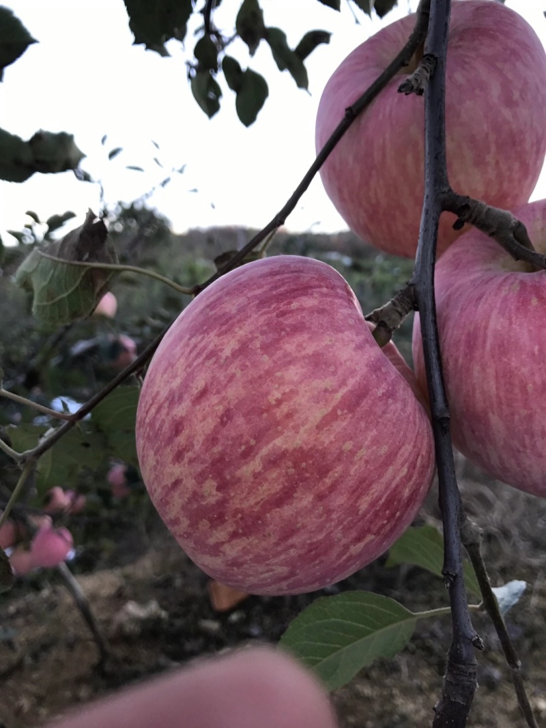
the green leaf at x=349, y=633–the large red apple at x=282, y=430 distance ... 3.7 inches.
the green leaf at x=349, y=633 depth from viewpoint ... 9.6 inches.
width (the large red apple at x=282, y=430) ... 3.2 inches.
